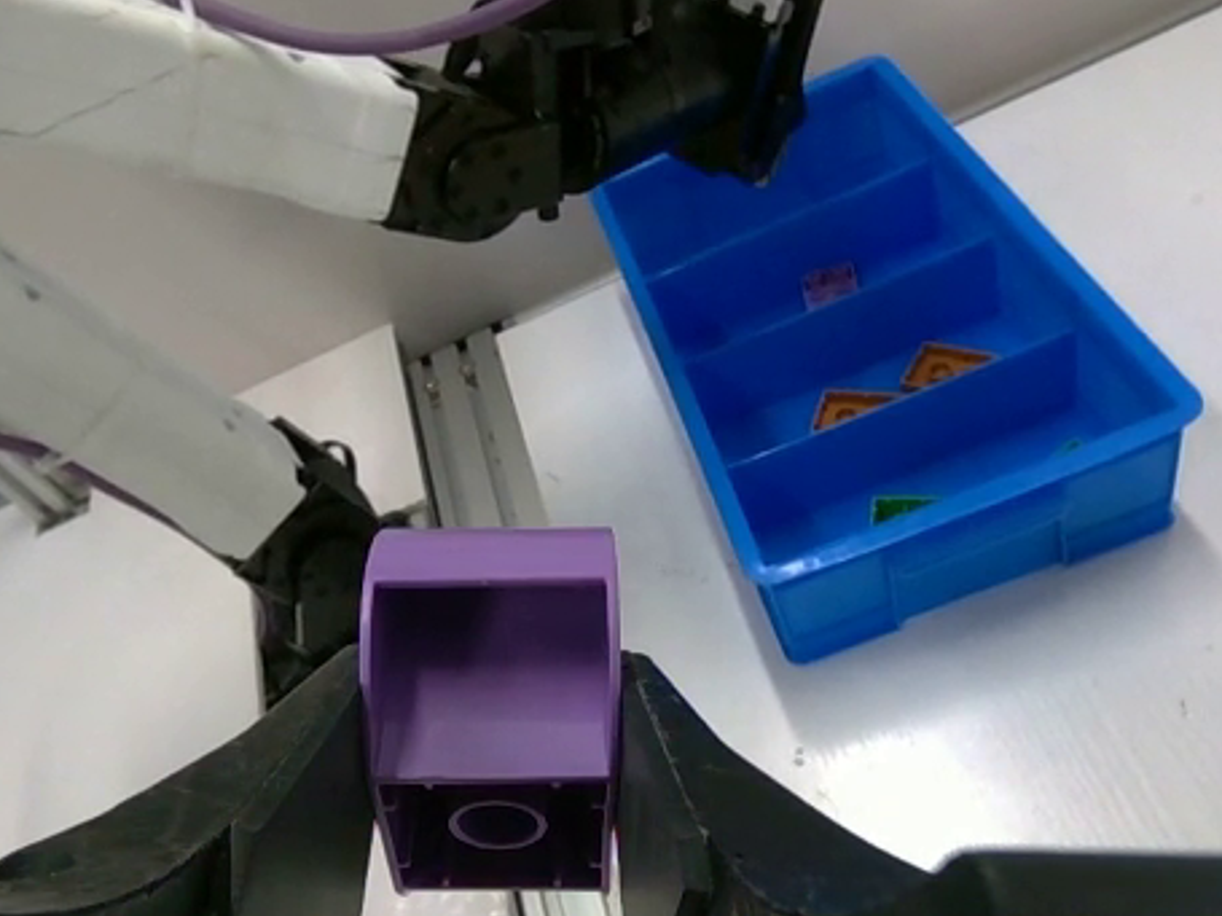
### Starting from the middle of the photo, should the arm slide right or left to touch the small purple lego at pixel (831, 283)?
[A] right
[B] left
A

### For the small purple lego at pixel (831, 283) to be kept by the crop, which half of the frame should be trimmed off, right or left?
[A] right
[B] left
B

### If this photo were rotated 180 degrees, which side would the tray at pixel (997, 552) be on, left or right?
[A] right
[B] left
B

